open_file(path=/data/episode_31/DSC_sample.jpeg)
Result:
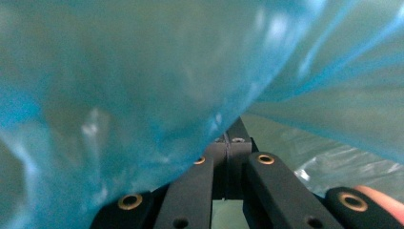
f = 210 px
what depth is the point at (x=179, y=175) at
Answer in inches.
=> The point at (x=179, y=175) sits 2.6 inches from the camera.
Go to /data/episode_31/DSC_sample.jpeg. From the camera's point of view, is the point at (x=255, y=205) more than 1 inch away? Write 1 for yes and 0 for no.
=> 1
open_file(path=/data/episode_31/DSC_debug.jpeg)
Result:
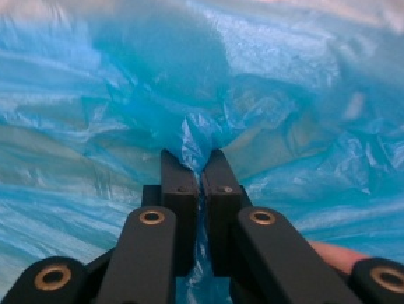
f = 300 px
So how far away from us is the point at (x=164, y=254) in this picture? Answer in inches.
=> From the viewpoint of this photo, the point at (x=164, y=254) is 2.4 inches away.
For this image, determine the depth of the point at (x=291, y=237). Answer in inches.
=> From the viewpoint of this photo, the point at (x=291, y=237) is 2.7 inches away.
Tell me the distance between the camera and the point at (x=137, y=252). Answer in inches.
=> Along the camera's viewing axis, the point at (x=137, y=252) is 2.4 inches out.
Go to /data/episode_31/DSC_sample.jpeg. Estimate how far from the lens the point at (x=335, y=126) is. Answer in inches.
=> Relative to the camera, the point at (x=335, y=126) sits at a depth of 9.7 inches.
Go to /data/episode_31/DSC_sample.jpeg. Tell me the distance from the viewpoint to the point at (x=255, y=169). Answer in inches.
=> The range from the camera to the point at (x=255, y=169) is 2.6 inches.
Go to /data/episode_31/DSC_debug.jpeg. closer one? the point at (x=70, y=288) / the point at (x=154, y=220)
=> Between the point at (x=154, y=220) and the point at (x=70, y=288), the nearer to the camera turns out to be the point at (x=70, y=288).
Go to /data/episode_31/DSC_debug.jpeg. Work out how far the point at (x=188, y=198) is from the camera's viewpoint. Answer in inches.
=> The range from the camera to the point at (x=188, y=198) is 3.3 inches.
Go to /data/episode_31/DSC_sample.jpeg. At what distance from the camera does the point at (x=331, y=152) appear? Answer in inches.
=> Along the camera's viewing axis, the point at (x=331, y=152) is 9.4 inches out.
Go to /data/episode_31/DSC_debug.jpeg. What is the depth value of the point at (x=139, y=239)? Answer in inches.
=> Measured from the camera, the point at (x=139, y=239) is 2.5 inches away.
